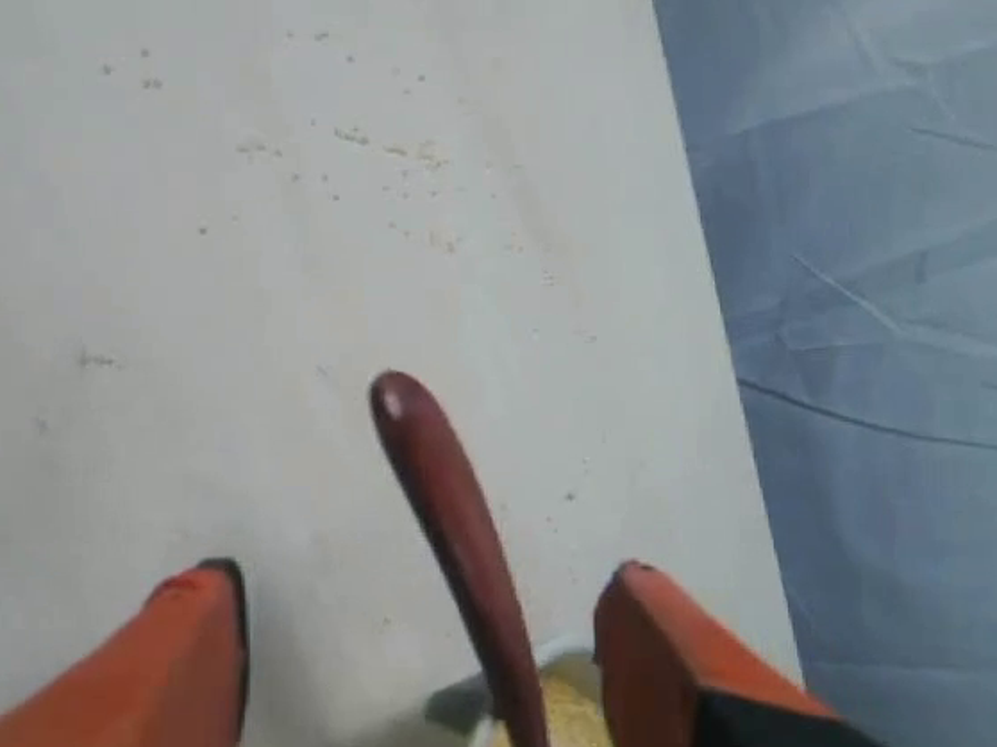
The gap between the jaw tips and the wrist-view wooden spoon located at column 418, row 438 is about four centimetres.
